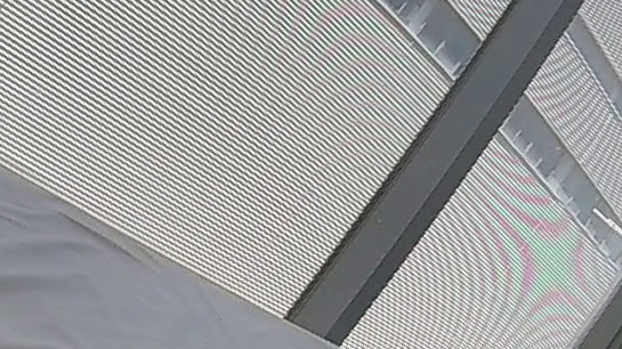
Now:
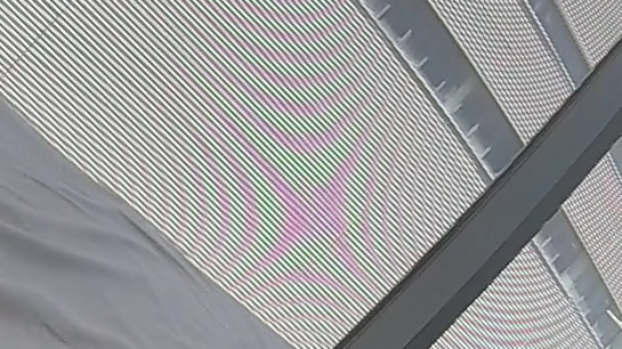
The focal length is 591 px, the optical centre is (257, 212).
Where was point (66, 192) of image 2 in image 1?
[10, 204]
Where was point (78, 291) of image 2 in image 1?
[16, 305]
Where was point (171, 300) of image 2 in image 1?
[118, 286]
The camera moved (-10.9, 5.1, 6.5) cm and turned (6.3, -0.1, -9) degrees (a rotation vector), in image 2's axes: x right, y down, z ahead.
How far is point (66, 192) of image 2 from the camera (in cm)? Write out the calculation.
In image 1: (10, 204)
Lens distortion: too large to triangulate
Depth by eye: about 77.4 cm
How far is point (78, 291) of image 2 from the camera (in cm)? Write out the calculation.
In image 1: (16, 305)
Lens distortion: too large to triangulate
Depth by eye: about 51.5 cm
